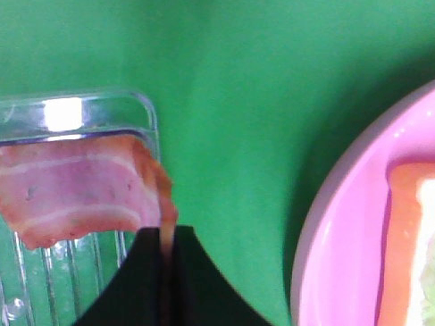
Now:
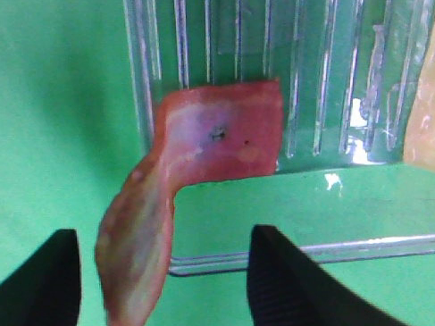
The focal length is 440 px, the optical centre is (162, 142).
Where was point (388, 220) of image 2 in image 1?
out of view
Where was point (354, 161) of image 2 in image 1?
out of view
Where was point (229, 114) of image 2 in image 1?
out of view
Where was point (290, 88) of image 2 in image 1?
out of view
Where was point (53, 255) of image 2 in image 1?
on the gripper
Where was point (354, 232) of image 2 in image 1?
out of view
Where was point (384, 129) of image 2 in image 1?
out of view
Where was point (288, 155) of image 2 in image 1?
out of view
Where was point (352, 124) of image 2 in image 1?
out of view
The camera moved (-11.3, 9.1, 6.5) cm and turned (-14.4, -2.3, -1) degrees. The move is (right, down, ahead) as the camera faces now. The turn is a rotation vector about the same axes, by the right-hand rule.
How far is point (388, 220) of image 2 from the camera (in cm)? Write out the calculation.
In image 1: out of view, so can't triangulate
Estimated depth ≈ 16.1 cm
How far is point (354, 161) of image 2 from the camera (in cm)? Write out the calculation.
In image 1: out of view, so can't triangulate
Estimated depth ≈ 19.0 cm
